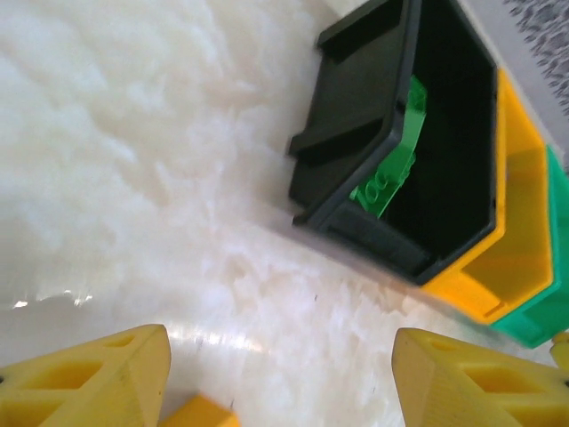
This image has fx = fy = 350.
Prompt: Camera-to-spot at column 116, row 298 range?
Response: 148 mm or so.

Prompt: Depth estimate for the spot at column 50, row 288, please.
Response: Close to 133 mm.

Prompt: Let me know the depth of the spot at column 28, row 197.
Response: Approximately 133 mm.

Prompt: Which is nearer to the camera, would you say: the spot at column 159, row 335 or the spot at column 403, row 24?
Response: The closer one is the spot at column 159, row 335.

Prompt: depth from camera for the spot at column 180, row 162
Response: Roughly 175 mm.

